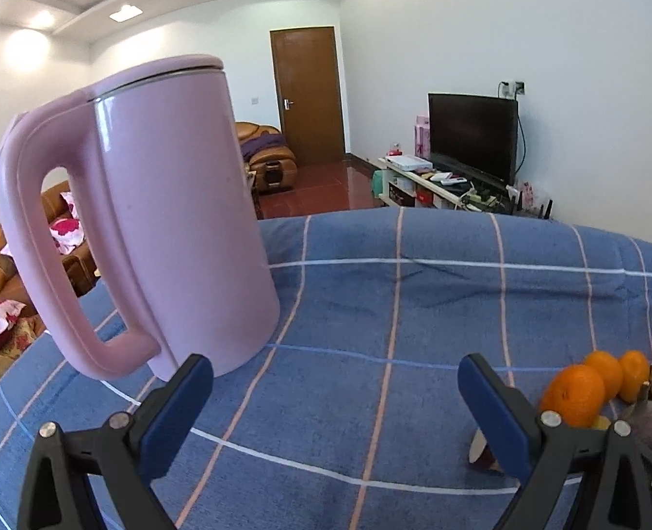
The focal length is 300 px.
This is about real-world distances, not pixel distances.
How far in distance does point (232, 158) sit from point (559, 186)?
1.475 m

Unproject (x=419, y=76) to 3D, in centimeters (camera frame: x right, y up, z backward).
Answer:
(72.9, 150.1, -193.7)

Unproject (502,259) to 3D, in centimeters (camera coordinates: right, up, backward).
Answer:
(14.7, 0.5, -21.7)

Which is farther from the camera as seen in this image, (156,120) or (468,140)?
(468,140)

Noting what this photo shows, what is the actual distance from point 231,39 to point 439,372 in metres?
4.342

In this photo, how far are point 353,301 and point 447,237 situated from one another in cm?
9.7

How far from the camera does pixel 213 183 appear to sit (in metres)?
0.164

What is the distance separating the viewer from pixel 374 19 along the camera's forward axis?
2262 mm

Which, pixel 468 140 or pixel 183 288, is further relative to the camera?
pixel 468 140

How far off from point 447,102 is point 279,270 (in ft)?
5.769

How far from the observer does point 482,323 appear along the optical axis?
0.206 m

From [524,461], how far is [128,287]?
7.91 inches

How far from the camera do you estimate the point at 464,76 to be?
1460 mm

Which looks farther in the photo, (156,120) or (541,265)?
(541,265)

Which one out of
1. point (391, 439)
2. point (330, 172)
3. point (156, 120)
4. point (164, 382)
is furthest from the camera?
point (330, 172)

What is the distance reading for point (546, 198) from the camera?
1089 millimetres

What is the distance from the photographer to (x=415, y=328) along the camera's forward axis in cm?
21.7

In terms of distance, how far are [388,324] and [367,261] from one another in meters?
0.059

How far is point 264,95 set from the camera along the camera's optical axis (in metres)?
3.444

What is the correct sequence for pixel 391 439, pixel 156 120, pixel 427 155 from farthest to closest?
pixel 427 155
pixel 391 439
pixel 156 120

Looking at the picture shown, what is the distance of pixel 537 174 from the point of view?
1160 mm

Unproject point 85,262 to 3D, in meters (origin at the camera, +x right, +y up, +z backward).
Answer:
(-1.492, 0.027, -1.393)

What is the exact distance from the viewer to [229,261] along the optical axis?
0.618ft
